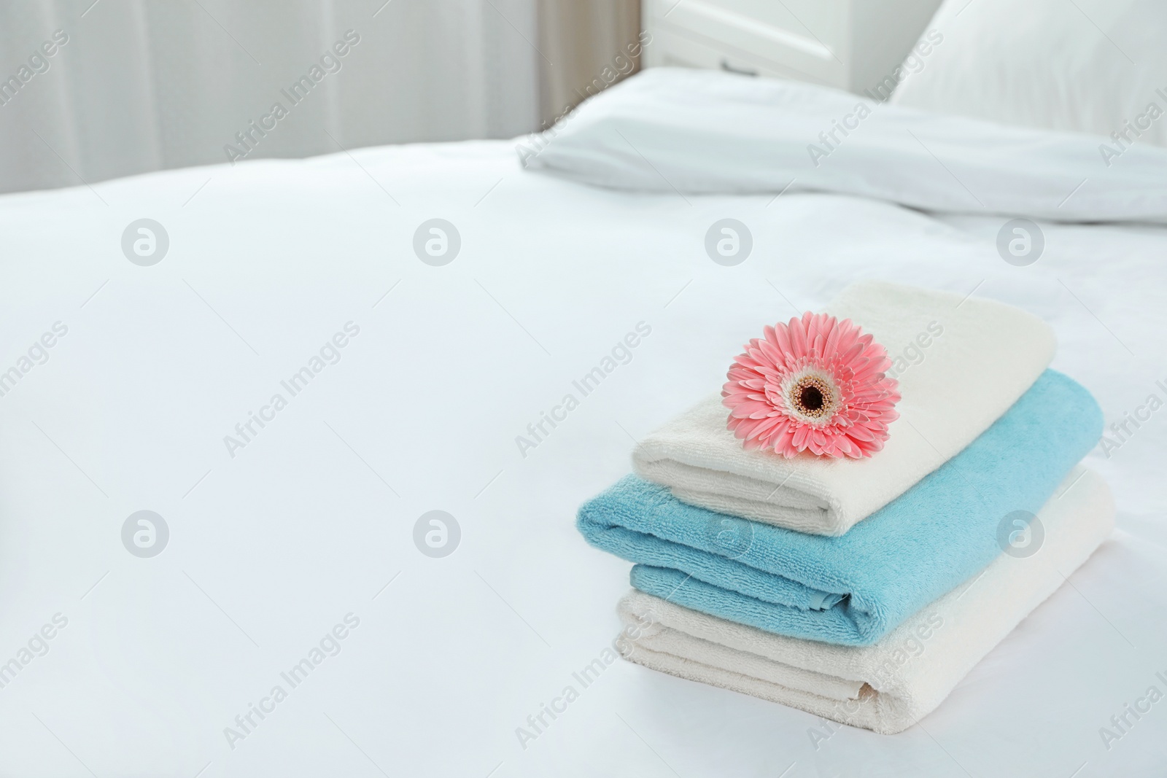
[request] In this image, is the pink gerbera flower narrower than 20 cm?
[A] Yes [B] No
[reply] A
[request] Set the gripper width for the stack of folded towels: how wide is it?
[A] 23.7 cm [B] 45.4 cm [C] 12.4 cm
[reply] A
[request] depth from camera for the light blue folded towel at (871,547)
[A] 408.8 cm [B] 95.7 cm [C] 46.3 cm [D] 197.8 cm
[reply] B
